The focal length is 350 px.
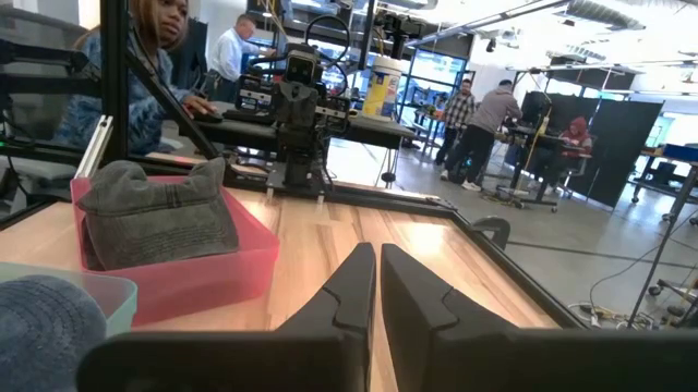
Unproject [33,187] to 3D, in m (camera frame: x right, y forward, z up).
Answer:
(-0.514, 0.572, 0.017)

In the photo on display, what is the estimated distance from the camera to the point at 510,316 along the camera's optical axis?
0.47 metres

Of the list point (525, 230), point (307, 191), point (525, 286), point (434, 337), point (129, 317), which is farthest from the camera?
point (525, 230)

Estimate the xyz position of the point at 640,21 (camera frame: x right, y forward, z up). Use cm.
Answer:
(351.7, 419.1, 212.1)

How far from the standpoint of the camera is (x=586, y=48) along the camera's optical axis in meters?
4.77

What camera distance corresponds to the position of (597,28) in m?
4.62

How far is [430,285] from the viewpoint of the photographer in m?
0.08

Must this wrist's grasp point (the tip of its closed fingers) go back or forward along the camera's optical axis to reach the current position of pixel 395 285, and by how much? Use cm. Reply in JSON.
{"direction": "back", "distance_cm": 2.2}

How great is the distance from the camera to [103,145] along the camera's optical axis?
0.65 metres

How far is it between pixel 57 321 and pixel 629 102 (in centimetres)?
605.9

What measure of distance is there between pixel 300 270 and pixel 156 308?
0.601 ft

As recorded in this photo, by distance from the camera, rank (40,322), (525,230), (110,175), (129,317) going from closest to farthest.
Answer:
(40,322) → (129,317) → (110,175) → (525,230)

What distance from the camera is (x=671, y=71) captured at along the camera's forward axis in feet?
14.78

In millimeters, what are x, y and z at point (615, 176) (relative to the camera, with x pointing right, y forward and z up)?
(3697, 4814, 292)

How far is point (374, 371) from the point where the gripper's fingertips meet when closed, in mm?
266

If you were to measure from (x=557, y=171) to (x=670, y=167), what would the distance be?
1490mm

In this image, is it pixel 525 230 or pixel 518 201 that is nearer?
pixel 525 230

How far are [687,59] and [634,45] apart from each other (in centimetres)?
58.9

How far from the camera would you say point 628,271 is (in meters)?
3.31

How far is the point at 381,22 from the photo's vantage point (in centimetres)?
130.2

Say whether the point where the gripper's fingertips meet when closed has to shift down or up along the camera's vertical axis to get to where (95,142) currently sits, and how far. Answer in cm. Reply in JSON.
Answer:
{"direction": "up", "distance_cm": 12.1}

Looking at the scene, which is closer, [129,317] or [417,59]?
[129,317]

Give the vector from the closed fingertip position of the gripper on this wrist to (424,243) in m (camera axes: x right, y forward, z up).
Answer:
(0.132, 0.541, -0.065)

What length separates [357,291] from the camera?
72mm

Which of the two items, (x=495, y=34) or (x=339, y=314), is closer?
(x=339, y=314)

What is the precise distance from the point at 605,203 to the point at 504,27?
2.84 meters

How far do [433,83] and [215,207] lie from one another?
519.4 cm
